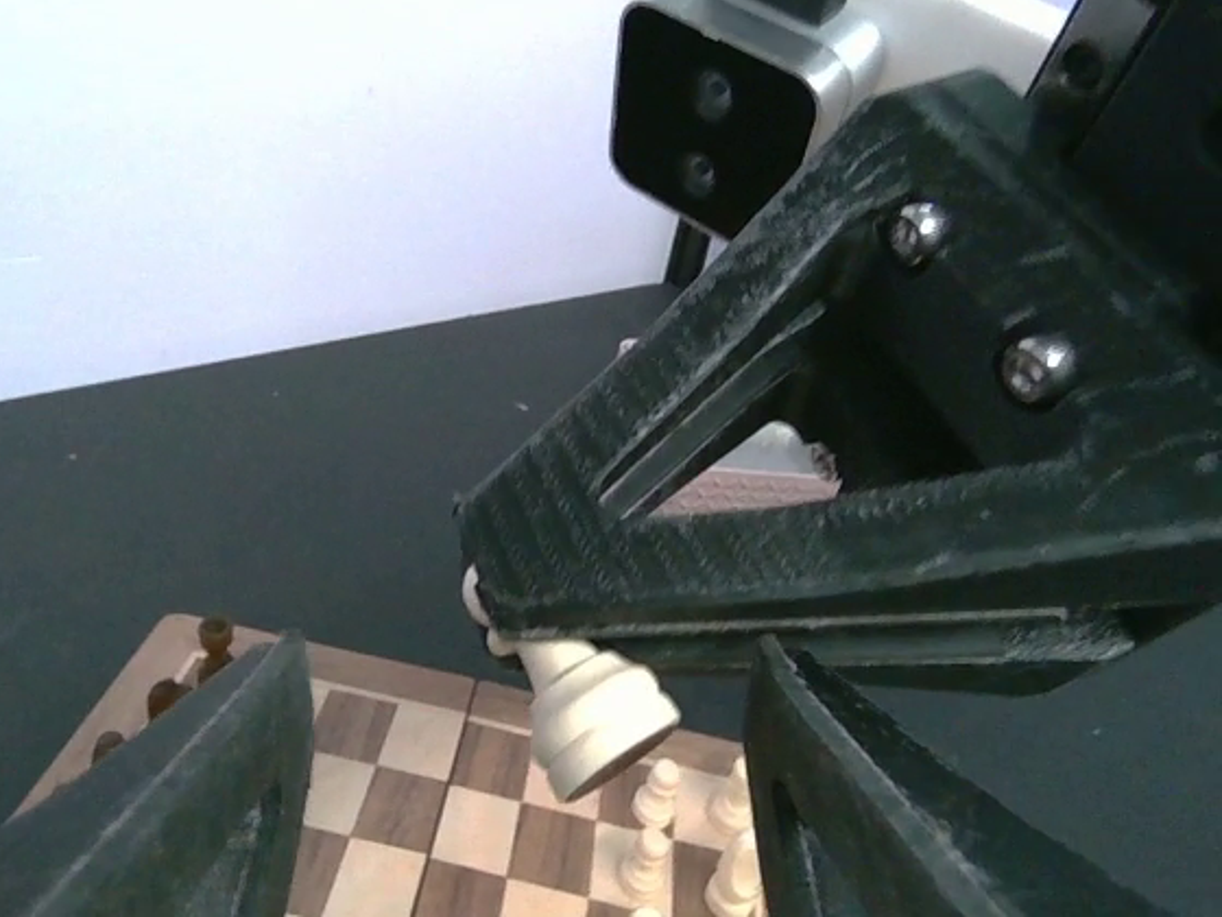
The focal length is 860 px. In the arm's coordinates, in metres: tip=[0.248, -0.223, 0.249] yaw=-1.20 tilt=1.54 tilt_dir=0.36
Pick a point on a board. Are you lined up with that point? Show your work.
Board: at (433, 817)
Where the gripper would land if lowered straight down: (533, 694)
Offset right in the image ~ -0.004 m
Offset up in the image ~ 0.138 m (measured parallel to the ground, though from here the point appears below the landing spot)
Image right, in the arm's axes = (cos(yaw), sin(yaw)) = (cos(-1.20), sin(-1.20)) = (0.362, -0.932)
Image up, in the arm's axes = (-sin(yaw), cos(yaw)) = (0.932, 0.362)
Move = offset right * image right + offset up * image up = -0.004 * (0.362, -0.932) + 0.138 * (0.932, 0.362) = (0.127, 0.054) m
Goal = tip + move = (0.248, -0.223) + (0.127, 0.054) = (0.375, -0.169) m
Length of the move = sqrt(0.127**2 + 0.054**2) = 0.138 m
Lined up (within 0.02 m)? 0.138 >= 0.02, so no
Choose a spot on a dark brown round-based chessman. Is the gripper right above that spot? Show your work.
Dark brown round-based chessman: at (214, 632)
Where the gripper would land if lowered straight down: (533, 694)
Offset right in the image ~ -0.102 m
Offset up in the image ~ 0.191 m
Image right, in the arm's axes = (cos(yaw), sin(yaw)) = (cos(-1.20), sin(-1.20)) = (0.362, -0.932)
Image up, in the arm's axes = (-sin(yaw), cos(yaw)) = (0.932, 0.362)
Move = offset right * image right + offset up * image up = -0.102 * (0.362, -0.932) + 0.191 * (0.932, 0.362) = (0.141, 0.164) m
Goal = tip + move = (0.248, -0.223) + (0.141, 0.164) = (0.389, -0.059) m
Length of the move = sqrt(0.141**2 + 0.164**2) = 0.216 m
Lined up (within 0.02 m)? 0.216 >= 0.02, so no
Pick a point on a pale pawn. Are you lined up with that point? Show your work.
Pale pawn: at (657, 798)
Where the gripper would land if lowered straight down: (533, 694)
Offset right in the image ~ 0.079 m
Offset up in the image ~ 0.147 m (measured parallel to the ground, though from here the point appears below the landing spot)
Image right, in the arm's axes = (cos(yaw), sin(yaw)) = (cos(-1.20), sin(-1.20)) = (0.362, -0.932)
Image up, in the arm's axes = (-sin(yaw), cos(yaw)) = (0.932, 0.362)
Move = offset right * image right + offset up * image up = 0.079 * (0.362, -0.932) + 0.147 * (0.932, 0.362) = (0.166, -0.020) m
Goal = tip + move = (0.248, -0.223) + (0.166, -0.020) = (0.414, -0.243) m
Length of the move = sqrt(0.166**2 + (-0.020)**2) = 0.167 m
Lined up (within 0.02 m)? 0.167 >= 0.02, so no
